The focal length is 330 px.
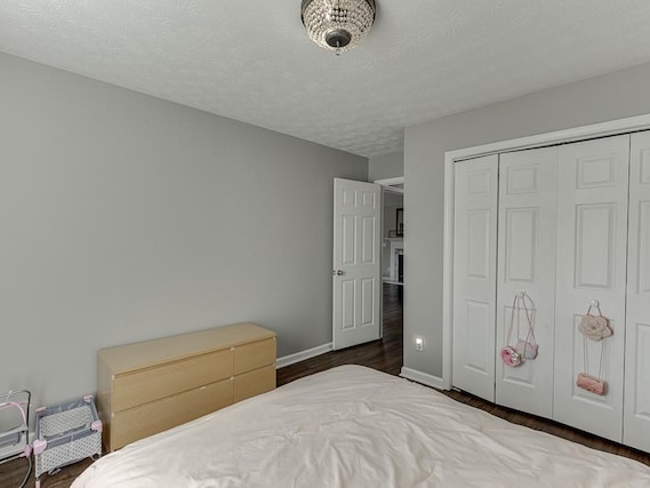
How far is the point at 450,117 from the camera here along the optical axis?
3.02 metres

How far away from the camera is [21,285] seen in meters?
2.07

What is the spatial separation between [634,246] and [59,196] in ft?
12.4

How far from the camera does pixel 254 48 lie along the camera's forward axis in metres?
1.94

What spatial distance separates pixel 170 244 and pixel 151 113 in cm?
104

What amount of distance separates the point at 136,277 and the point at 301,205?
70.9 inches

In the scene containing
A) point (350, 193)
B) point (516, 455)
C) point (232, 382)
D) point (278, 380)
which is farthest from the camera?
point (350, 193)

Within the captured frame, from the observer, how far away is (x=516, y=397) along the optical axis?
2687 millimetres

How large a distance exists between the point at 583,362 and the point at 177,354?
9.31ft

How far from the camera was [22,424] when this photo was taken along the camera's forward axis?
2066 mm

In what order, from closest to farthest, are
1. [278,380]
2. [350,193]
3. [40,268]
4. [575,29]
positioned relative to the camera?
[575,29] → [40,268] → [278,380] → [350,193]

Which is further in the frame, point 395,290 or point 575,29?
point 395,290

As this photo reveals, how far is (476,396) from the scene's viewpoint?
115 inches

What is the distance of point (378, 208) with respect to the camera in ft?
14.4

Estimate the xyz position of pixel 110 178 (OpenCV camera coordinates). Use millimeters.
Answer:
(-1570, -475, 2411)

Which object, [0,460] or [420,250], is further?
[420,250]

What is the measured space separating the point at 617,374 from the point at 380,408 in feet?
6.06

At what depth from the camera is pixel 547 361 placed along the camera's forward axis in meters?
2.55

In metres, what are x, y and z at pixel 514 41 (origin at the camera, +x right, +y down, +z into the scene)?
(1.06, -1.13, 1.89)

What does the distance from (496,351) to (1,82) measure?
12.9ft

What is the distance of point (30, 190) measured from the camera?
82.5 inches

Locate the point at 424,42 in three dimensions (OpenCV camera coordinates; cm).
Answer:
(56, -113, 189)
